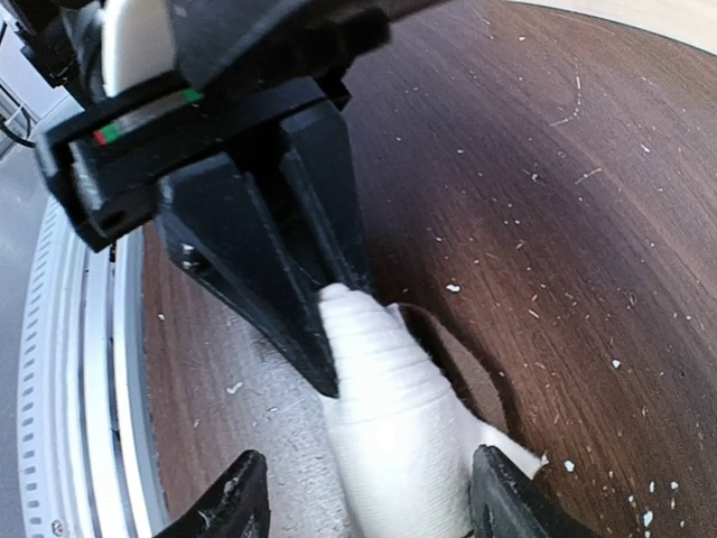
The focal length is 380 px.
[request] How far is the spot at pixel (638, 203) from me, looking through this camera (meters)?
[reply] 0.144
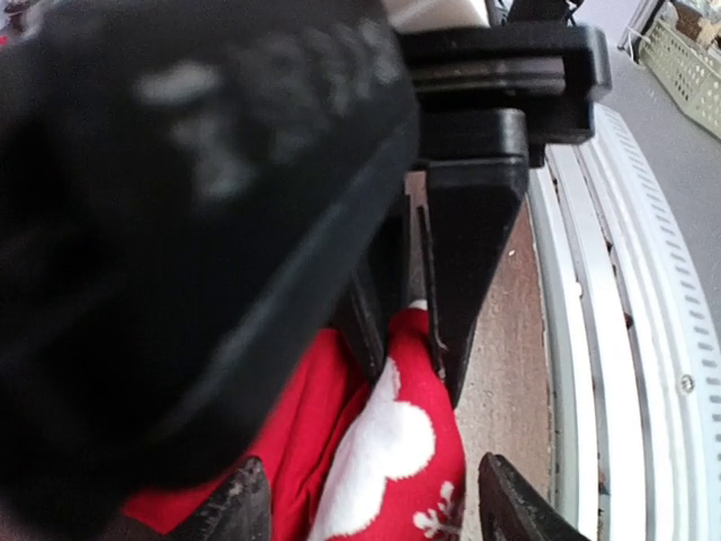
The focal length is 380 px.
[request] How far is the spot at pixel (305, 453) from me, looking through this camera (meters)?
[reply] 0.111
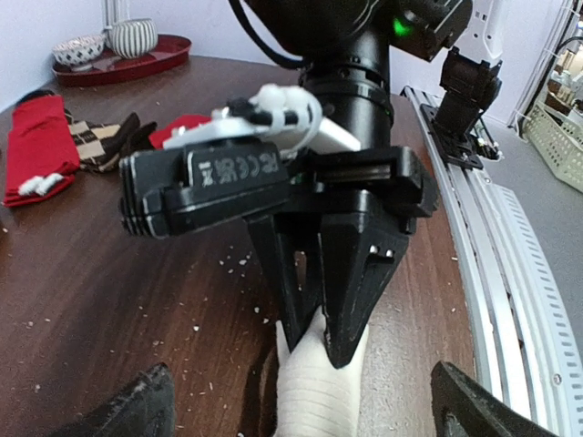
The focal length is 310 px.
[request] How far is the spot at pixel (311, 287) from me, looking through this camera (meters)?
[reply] 0.178
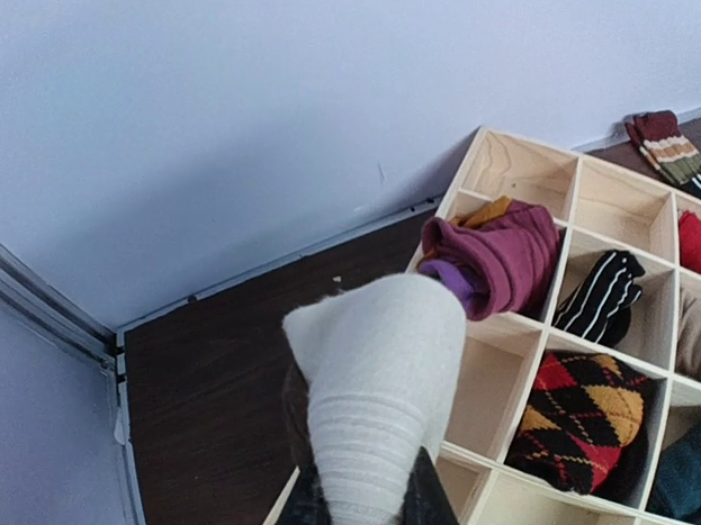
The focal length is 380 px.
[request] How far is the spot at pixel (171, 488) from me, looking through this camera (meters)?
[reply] 0.217
